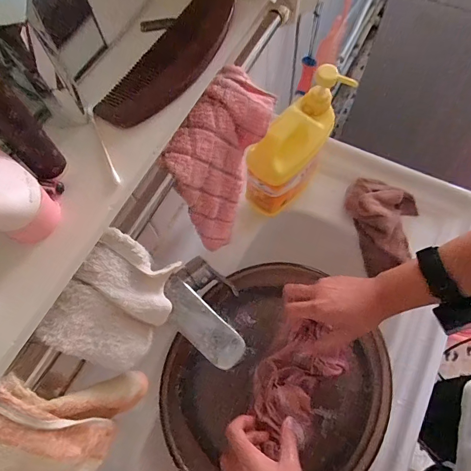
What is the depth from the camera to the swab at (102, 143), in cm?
25.8
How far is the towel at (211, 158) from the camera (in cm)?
42.3
